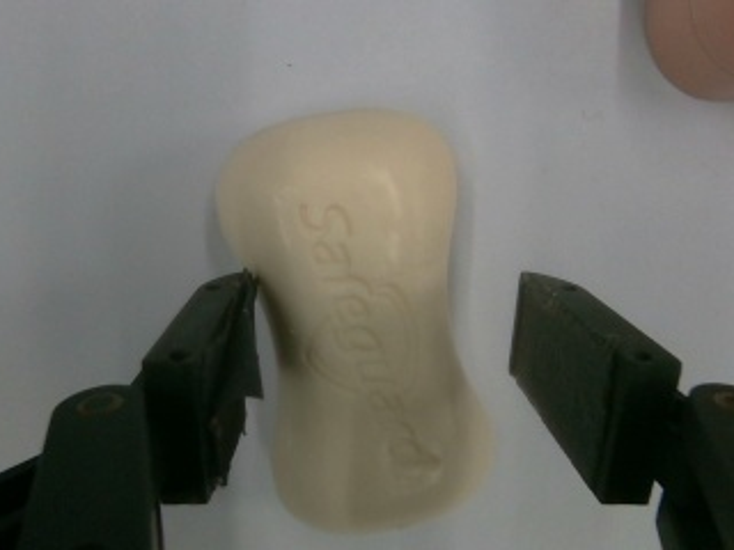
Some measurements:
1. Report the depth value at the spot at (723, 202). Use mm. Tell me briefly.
Depth: 151mm.
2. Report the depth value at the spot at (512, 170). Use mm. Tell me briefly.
Depth: 140mm.
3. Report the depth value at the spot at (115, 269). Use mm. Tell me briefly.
Depth: 126mm.
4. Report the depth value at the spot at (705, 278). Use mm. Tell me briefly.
Depth: 154mm.
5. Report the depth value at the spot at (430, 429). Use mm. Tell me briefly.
Depth: 119mm.
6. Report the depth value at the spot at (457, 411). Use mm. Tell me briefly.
Depth: 122mm.
